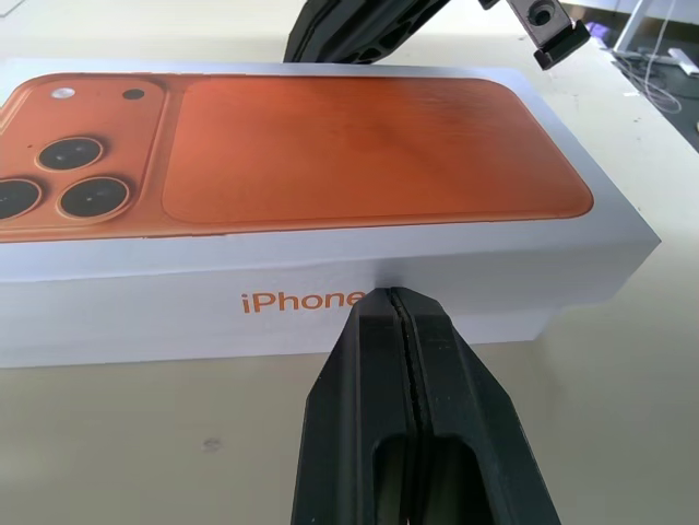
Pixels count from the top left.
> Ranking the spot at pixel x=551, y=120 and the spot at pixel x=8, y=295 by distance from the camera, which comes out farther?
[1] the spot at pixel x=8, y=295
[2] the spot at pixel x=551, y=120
2
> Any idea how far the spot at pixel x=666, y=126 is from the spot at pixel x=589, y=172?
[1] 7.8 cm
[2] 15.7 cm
2
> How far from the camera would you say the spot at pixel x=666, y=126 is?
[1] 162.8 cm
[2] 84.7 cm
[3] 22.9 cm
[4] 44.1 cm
3
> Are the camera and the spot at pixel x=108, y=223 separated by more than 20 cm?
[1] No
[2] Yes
1
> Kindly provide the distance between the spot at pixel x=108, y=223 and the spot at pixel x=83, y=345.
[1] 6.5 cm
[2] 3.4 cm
2
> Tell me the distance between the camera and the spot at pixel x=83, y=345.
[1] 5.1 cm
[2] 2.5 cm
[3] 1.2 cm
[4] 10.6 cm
4
